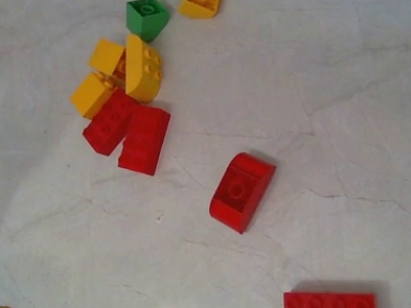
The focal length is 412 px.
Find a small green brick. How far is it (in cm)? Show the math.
Location: (147, 16)
Edge pixels: (129, 1), (160, 32)
Apparent size = √((160 - 129)² + (32 - 1)²) = 44 px
Physical size ≈ 4.4 cm
Distance from the camera = focal length · physical size / apparent size = 412 · 4.4 / 44 = 41.2 cm
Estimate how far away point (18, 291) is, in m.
0.45
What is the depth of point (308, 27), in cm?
35.6
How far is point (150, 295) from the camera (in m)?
0.38
